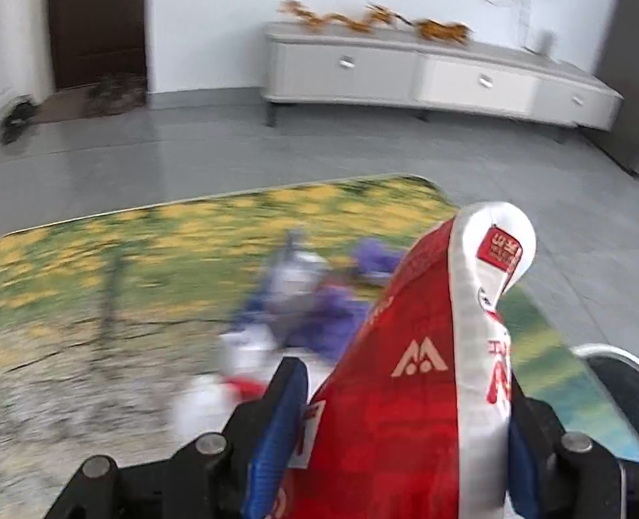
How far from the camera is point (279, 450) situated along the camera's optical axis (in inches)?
3.37

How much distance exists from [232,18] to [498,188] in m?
1.385

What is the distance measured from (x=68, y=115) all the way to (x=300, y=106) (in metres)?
1.319

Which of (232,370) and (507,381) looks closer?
(507,381)

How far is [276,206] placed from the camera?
0.459 meters

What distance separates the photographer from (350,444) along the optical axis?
8.7 cm

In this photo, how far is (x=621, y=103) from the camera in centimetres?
165.1

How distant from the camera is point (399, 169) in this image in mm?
1466

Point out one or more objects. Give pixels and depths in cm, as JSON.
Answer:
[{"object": "bin", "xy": [632, 395], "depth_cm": 52.3}, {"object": "flower-print table", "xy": [67, 314], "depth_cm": 32.7}]

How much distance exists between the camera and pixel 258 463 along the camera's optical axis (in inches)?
2.92

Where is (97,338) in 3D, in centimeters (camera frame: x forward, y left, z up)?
(31.0, 19.3, -6.6)

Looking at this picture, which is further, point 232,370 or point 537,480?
point 232,370

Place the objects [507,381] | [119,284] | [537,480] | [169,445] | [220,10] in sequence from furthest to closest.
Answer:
[220,10], [119,284], [169,445], [507,381], [537,480]

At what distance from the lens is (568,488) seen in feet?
0.191

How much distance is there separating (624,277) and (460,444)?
1.377m

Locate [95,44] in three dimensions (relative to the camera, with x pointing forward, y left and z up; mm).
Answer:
(2072, 1503, 1334)

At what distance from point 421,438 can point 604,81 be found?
8.270 ft

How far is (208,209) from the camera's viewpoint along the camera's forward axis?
45.0cm
